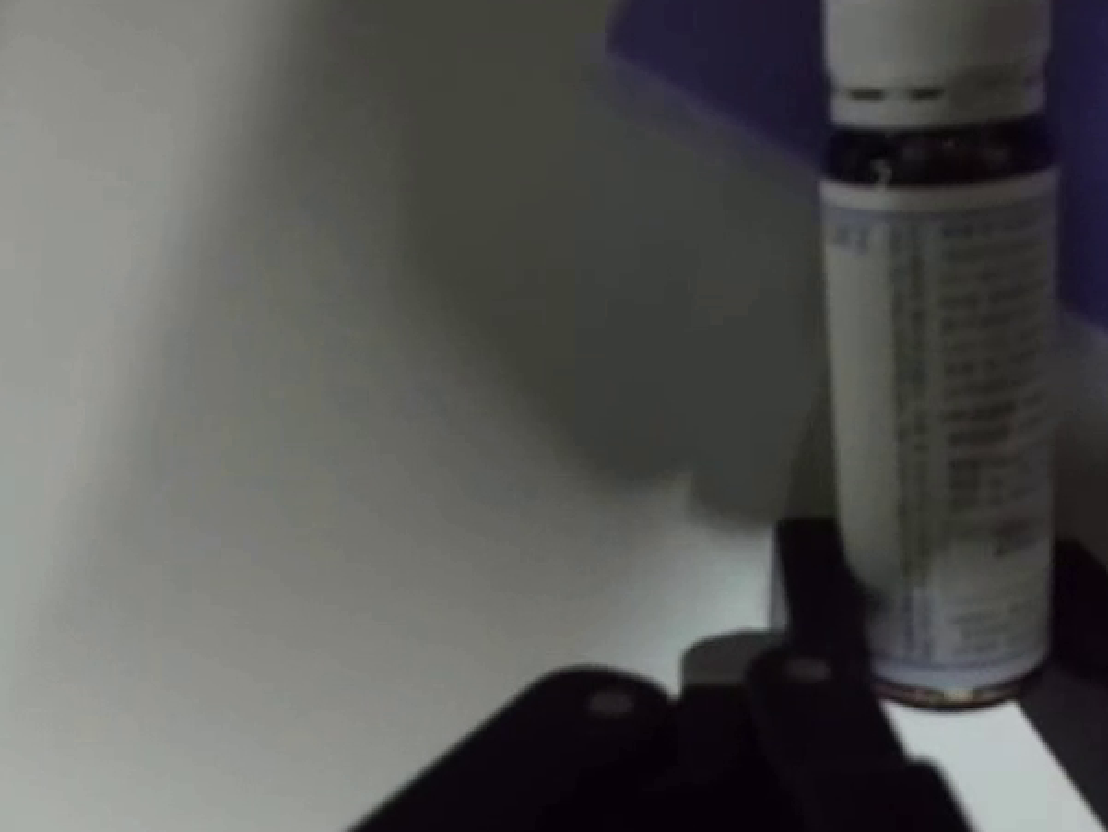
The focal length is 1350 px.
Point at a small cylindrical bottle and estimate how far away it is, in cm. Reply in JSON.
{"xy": [942, 404], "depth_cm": 14.0}
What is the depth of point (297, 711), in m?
0.184
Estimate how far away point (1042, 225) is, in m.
0.139
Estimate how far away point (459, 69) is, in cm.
15.4
